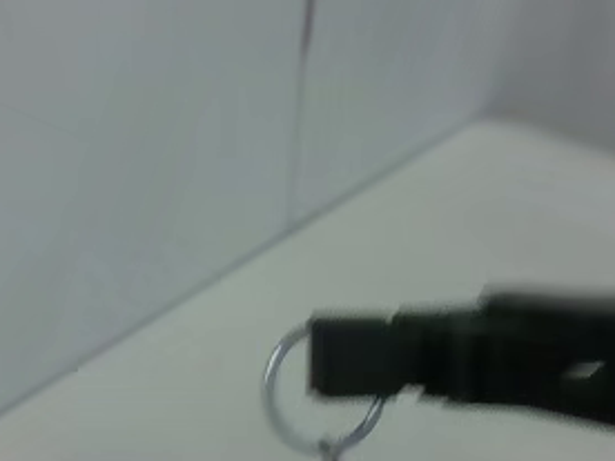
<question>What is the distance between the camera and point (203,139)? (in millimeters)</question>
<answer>Maybe 629 mm.</answer>
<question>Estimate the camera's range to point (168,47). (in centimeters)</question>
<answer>58.3 cm, roughly.</answer>
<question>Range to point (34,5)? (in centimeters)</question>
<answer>Roughly 50.5 cm from the viewpoint.</answer>
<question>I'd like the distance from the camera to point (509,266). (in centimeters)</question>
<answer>Maybe 72.8 cm.</answer>
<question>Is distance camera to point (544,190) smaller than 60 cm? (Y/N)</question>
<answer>N.</answer>
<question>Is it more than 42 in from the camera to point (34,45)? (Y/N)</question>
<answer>N.</answer>
